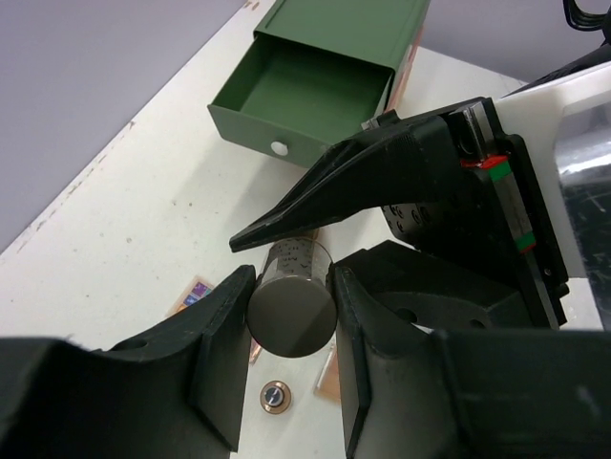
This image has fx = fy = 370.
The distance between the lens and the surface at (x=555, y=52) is 28 in.
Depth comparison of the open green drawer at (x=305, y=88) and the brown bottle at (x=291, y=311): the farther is the open green drawer.
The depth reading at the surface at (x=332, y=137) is 19 in.
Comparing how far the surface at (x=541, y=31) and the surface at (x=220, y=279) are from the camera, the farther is the surface at (x=541, y=31).
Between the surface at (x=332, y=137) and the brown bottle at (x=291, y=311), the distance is 15 in.
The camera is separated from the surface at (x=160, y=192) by 24 in.
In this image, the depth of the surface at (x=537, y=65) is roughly 29 in.
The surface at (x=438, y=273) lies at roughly 6 in from the camera.
